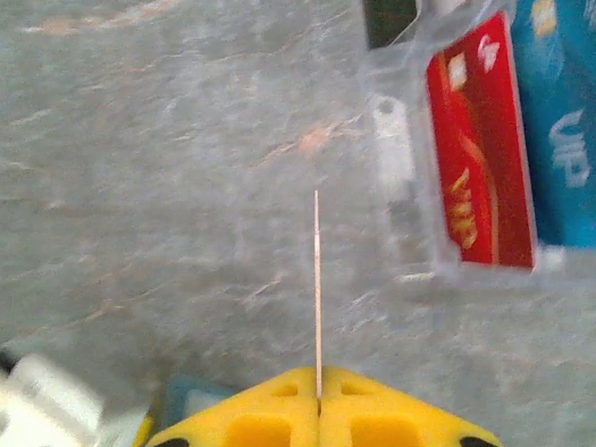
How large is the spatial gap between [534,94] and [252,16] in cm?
15.1

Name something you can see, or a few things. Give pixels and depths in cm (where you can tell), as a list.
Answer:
- red card [481,146]: 15.4 cm
- thin card [317,271]
- clear tray [402,179]
- blue card [584,111]: 12.6 cm

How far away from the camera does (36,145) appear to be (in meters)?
0.269

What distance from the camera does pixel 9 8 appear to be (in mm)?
269

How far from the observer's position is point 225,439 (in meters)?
0.068

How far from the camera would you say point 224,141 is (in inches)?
9.45

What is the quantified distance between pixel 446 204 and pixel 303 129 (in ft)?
0.284

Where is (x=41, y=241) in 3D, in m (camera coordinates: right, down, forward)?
(-0.153, 0.010, 0.272)

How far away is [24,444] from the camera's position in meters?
0.140

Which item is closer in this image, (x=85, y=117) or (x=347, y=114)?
(x=347, y=114)

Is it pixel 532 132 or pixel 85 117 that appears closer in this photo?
pixel 532 132

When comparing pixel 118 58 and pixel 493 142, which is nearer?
pixel 493 142

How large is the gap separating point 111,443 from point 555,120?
18.2 cm

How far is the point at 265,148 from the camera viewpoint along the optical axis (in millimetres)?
235

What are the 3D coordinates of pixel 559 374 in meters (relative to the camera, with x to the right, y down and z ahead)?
(0.125, 0.073, 0.205)

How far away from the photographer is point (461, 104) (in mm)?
161

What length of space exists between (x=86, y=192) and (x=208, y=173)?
0.252 feet

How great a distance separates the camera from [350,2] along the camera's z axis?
22.0cm
